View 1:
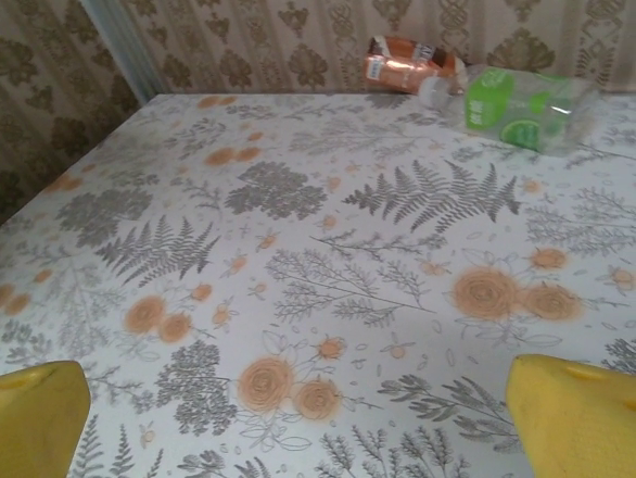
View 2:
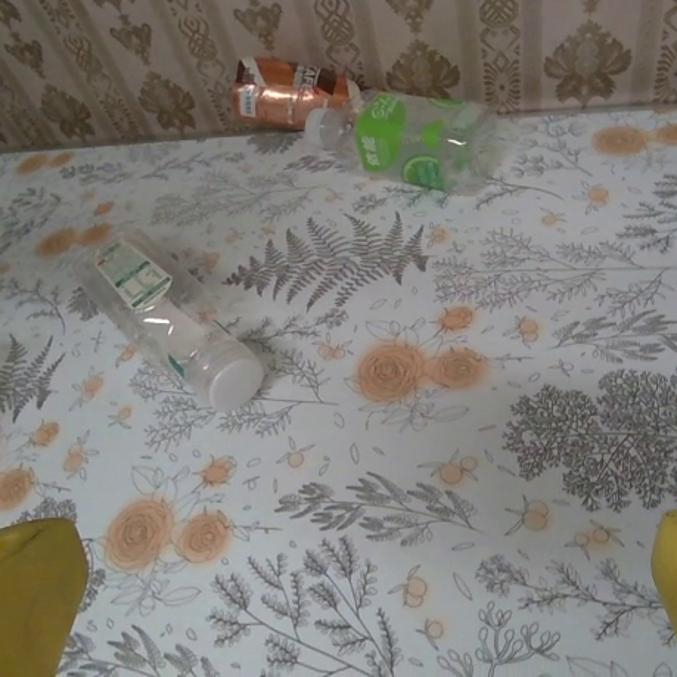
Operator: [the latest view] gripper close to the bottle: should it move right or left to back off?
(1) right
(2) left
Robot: (1)
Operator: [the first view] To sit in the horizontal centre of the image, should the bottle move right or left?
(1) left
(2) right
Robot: (1)
